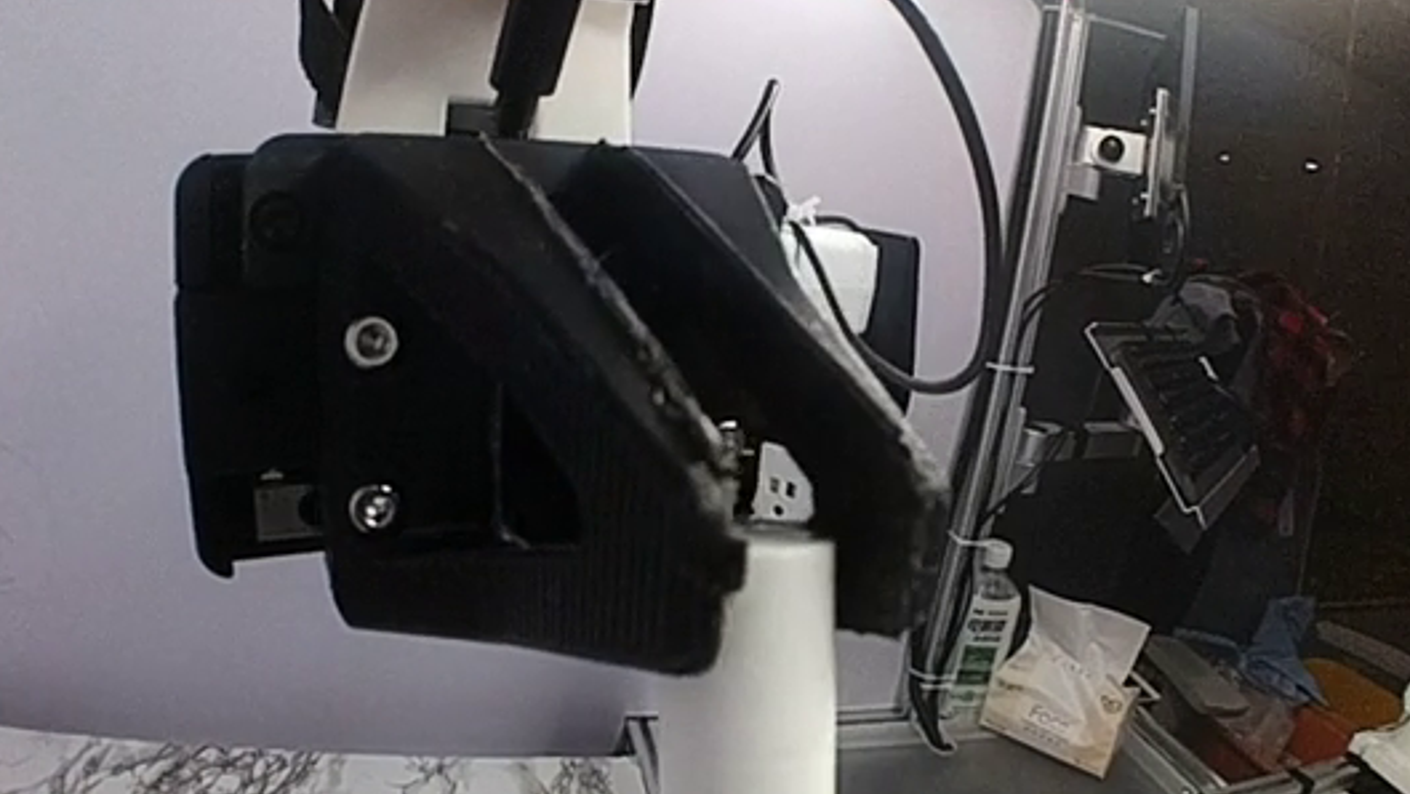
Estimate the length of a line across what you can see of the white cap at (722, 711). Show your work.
Actual size: about 1.5 cm
Opposite edges: (659, 711), (835, 711)
Apparent size = 835 - 659 = 176 px
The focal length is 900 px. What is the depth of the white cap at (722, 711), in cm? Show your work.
Distance = focal length * actual size / apparent size = 900 * 1.5 / 176 = 7.7 cm
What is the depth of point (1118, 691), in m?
0.80
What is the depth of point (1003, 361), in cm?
75.7
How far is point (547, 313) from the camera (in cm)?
7.5
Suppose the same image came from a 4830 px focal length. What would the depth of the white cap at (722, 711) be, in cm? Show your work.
Distance = focal length * actual size / apparent size = 4830 * 1.5 / 176 = 41.2 cm
